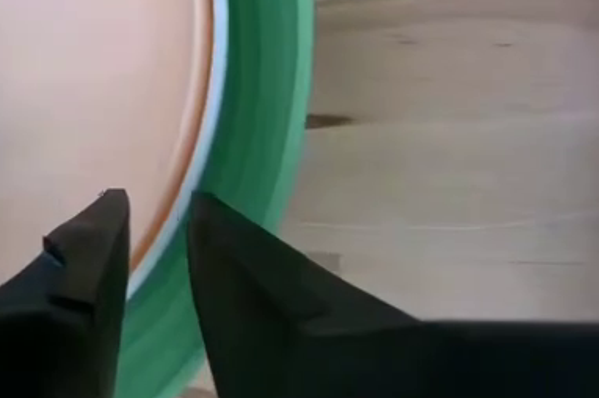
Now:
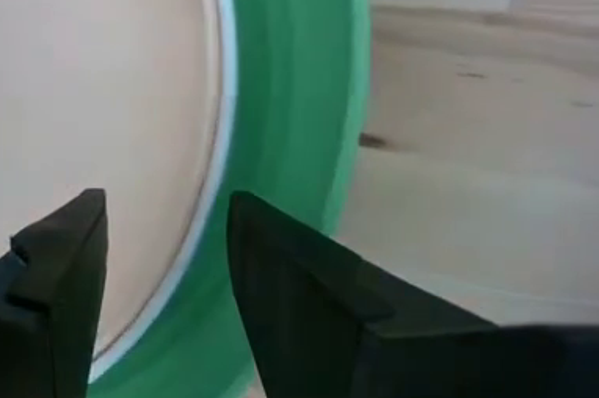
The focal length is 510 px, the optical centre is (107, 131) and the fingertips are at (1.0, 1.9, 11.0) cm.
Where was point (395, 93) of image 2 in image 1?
[345, 74]
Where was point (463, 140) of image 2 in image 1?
[410, 100]
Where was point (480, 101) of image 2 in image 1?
[417, 63]
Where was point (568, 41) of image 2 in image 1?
out of view
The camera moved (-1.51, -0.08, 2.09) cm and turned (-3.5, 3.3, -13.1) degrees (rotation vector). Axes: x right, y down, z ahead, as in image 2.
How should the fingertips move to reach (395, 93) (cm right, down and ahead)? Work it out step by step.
Same point in image 1: (345, 74)
Lens distortion: small
With the camera's turn undone = (345, 74) rotated by (3.5, -3.3, 13.1) degrees = (322, 96)
Parallax in x = 322 - 395 = -73 px
Pixels from centre = 322 - 107 = 215 px
Depth = (focal length × move right - pixels from centre × move ahead) / parallax = (510 × (-1.51) - 215 × 2.09) / (-73) = (-770.1 - 449.35) / (-73) = -1219.45 / (-73) = 16.7 cm
Right of the camera = (x - centre x) × depth / focal length = (395 - 107) × 16.7 / 510 = 9.4 cm
Down from the camera = (y - centre y) × depth / focal length = (93 - 131) × 16.7 / 510 = -1.2 cm
From the fingertips = (right, down, depth) - fingertips = (9.4, -1.2, 16.7) - (1.0, 1.9, 11.0) = (8.4, -3.1, 5.7) cm
Between the fingers? no
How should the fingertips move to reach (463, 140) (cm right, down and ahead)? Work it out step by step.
Same point in image 1: (410, 100)
Lens distortion: small
With the camera's turn undone = (410, 100) rotated by (3.5, -3.3, 13.1) degrees = (375, 135)
Parallax in x = 375 - 463 = -88 px
Pixels from centre = 375 - 107 = 268 px
Depth = (focal length × move right - pixels from centre × move ahead) / parallax = (510 × (-1.51) - 268 × 2.09) / (-88) = (-770.1 - 560.12) / (-88) = -1330.22 / (-88) = 15.1 cm
Right of the camera ≈ 10.7 cm
Down from the camera ≈ 0.2 cm
From the fingertips = (right, down, depth) - fingertips = (10.7, 0.2, 15.1) - (1.0, 1.9, 11.0) = (9.7, -1.7, 4.1) cm
Between the fingers? no
